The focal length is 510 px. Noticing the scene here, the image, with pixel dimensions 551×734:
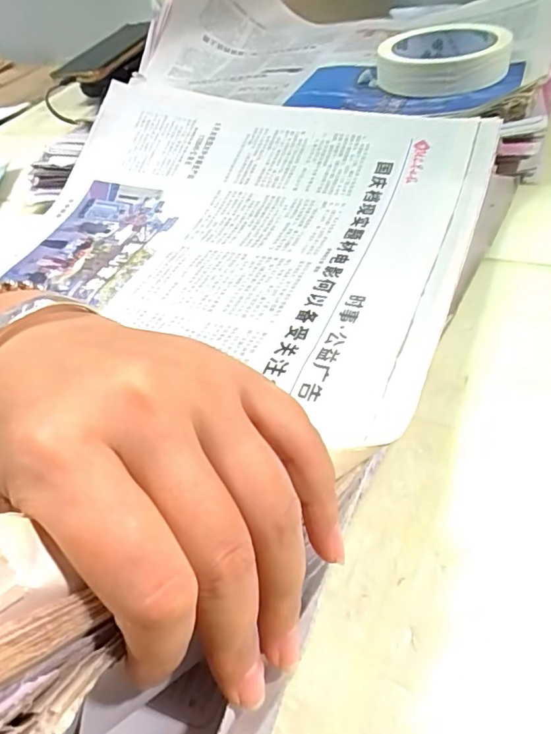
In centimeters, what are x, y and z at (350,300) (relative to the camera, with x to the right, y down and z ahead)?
(3.8, -3.3, 25.5)

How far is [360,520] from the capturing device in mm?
199

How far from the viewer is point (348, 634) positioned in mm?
173

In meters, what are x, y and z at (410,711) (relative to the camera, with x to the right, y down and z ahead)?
(0.041, 0.104, 0.155)

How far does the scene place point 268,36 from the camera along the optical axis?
23.19 inches

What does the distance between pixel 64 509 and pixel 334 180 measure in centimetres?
27.7

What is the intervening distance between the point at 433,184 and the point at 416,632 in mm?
246

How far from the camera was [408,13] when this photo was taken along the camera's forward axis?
0.566 meters

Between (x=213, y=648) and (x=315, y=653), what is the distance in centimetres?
5.5

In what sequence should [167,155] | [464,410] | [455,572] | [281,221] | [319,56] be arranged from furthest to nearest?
[319,56] > [167,155] > [281,221] > [464,410] > [455,572]

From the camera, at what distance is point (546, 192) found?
0.326m

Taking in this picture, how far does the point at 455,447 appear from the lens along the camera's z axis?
216 mm

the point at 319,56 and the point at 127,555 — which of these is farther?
the point at 319,56

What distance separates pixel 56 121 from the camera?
588 millimetres

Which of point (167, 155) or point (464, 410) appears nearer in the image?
point (464, 410)

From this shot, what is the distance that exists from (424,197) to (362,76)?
194 mm

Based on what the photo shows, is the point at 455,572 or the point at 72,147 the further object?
the point at 72,147

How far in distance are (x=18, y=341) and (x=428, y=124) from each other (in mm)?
289

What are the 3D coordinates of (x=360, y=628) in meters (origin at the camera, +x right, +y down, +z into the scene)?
(0.029, 0.089, 0.174)

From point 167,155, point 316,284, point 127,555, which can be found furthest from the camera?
point 167,155

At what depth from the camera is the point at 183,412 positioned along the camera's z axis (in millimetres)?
128

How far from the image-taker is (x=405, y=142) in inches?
12.79

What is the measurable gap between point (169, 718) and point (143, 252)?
244 mm
